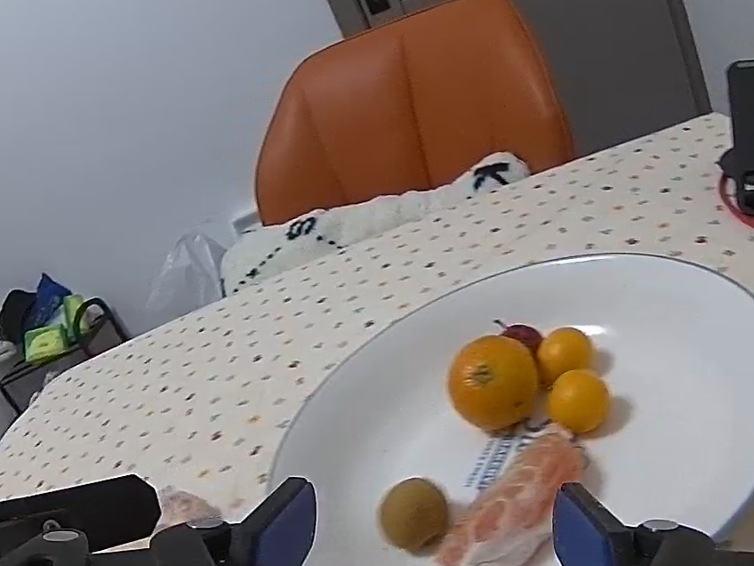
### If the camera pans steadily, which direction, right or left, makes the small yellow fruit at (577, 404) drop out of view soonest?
left

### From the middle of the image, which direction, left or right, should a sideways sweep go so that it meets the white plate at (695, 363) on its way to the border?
right

